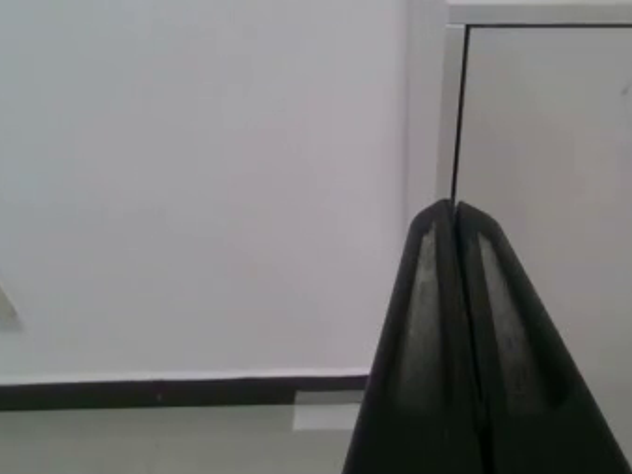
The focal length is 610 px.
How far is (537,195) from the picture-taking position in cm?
36.1

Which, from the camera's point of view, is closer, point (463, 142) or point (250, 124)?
point (463, 142)

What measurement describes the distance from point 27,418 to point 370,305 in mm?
616

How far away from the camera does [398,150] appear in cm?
69.0

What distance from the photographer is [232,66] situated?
0.651 m

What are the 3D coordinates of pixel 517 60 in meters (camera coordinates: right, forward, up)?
(0.104, 0.303, 0.092)

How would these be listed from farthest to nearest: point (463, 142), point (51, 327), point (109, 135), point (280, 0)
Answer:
point (51, 327) → point (109, 135) → point (280, 0) → point (463, 142)

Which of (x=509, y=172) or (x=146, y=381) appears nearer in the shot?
(x=509, y=172)

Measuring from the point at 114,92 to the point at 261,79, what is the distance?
158 millimetres

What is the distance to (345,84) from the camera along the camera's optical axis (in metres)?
0.652

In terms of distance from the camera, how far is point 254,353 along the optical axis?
3.190ft

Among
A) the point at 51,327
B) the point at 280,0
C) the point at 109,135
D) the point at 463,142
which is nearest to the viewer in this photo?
the point at 463,142

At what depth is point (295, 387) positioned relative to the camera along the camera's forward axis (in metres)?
1.018

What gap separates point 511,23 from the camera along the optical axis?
11.43 inches

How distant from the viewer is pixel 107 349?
3.212ft

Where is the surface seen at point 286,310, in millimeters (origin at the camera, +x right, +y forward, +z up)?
(-43, 901, -108)

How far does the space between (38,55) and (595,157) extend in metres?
0.563

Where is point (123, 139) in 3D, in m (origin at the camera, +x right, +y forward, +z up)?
(-0.214, 0.717, 0.110)

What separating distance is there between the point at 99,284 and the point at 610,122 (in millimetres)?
733

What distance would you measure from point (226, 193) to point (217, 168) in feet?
0.118

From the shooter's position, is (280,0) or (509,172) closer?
(509,172)

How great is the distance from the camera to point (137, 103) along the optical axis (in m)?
0.685

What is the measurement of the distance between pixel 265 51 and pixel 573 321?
1.332 ft
